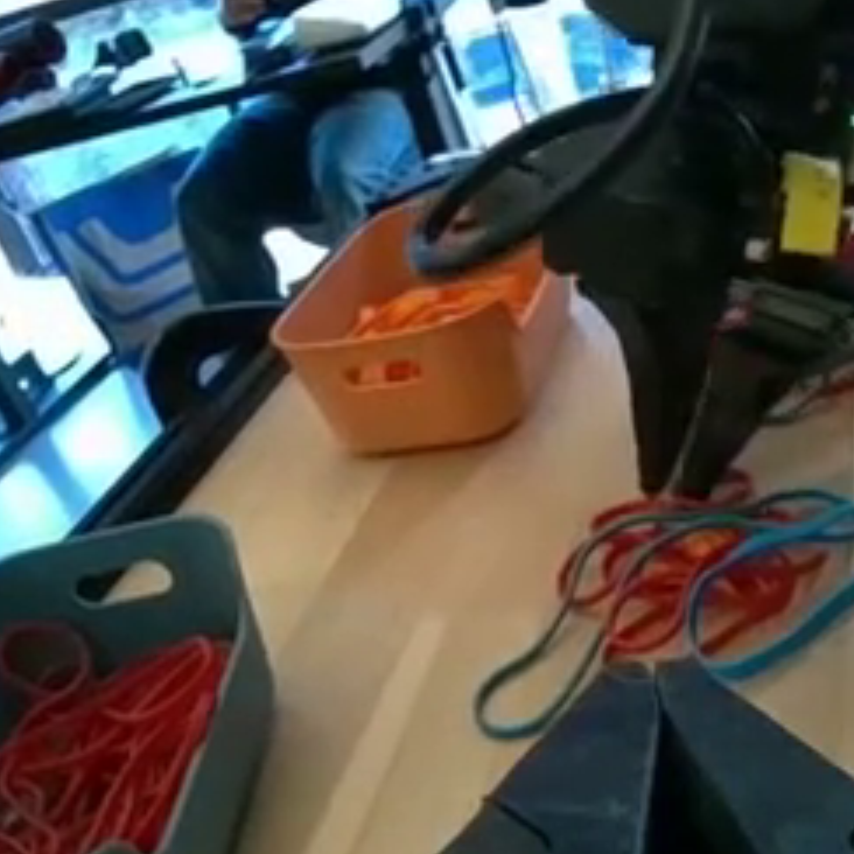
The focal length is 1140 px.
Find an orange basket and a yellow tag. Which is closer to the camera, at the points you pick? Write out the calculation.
Orange basket: pixel (428, 383), depth ≈ 45.0 cm
Yellow tag: pixel (810, 173), depth ≈ 30.7 cm
Comparison: 30.7 < 45.0
Answer: yellow tag
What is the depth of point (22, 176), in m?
3.037
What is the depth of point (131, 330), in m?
2.949
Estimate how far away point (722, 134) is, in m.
0.291
